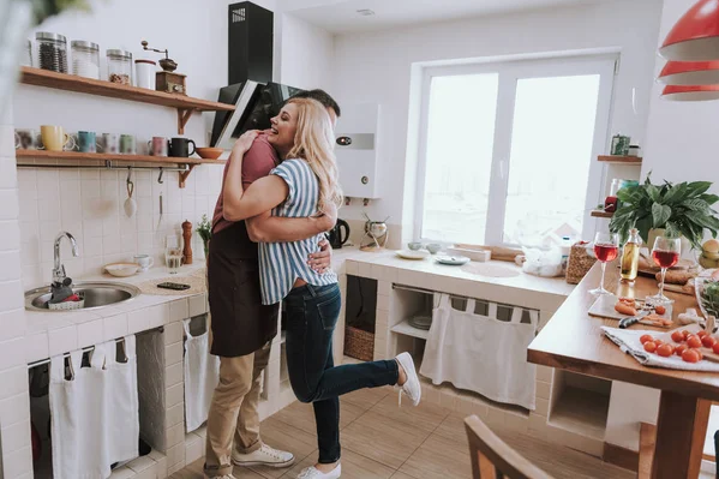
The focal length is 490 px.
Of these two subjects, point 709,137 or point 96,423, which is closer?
point 96,423

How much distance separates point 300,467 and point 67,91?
1964 millimetres

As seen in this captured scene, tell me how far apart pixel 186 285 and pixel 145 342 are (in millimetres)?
300

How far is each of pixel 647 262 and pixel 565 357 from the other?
1.03 m

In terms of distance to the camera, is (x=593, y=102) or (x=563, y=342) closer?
(x=563, y=342)

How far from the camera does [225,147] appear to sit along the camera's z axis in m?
2.83

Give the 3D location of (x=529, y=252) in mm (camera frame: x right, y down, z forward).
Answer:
(996, 77, 2845)

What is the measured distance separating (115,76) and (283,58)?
129 centimetres

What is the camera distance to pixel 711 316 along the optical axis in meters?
1.18

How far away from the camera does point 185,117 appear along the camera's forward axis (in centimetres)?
264

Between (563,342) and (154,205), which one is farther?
(154,205)

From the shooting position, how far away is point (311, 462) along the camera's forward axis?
2.22 meters

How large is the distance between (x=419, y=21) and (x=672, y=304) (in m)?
2.44

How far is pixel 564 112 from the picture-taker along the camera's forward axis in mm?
3000

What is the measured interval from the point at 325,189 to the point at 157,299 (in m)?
0.87

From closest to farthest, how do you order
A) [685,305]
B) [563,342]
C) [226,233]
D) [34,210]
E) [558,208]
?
1. [563,342]
2. [685,305]
3. [226,233]
4. [34,210]
5. [558,208]

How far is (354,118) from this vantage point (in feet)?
11.5

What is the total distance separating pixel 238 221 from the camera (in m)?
1.75

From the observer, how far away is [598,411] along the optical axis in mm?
2642

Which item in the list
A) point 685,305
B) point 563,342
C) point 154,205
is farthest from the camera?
point 154,205

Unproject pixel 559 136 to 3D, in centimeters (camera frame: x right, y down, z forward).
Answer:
(125, -64, 303)

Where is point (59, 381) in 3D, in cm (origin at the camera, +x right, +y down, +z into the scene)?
(-102, 48, 165)

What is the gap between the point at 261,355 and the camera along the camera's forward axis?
2.12 metres
